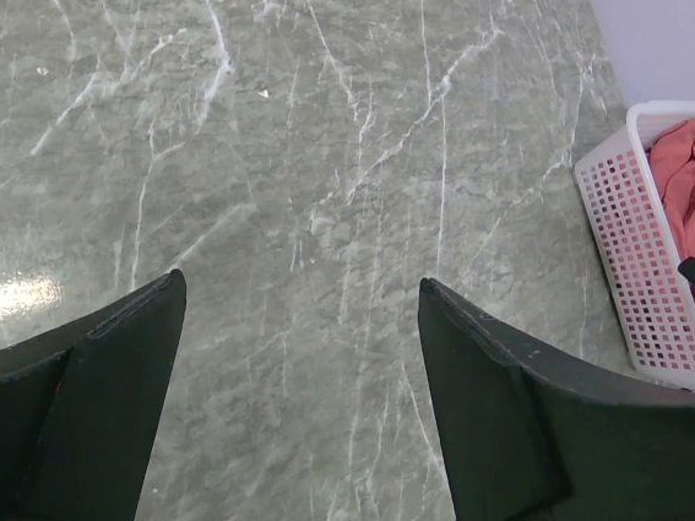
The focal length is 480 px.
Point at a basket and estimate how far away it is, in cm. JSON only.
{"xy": [652, 294], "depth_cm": 53.5}
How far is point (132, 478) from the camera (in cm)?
11.1
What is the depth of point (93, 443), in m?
0.092
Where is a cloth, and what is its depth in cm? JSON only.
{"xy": [682, 152], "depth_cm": 62.8}
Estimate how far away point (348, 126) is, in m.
0.473
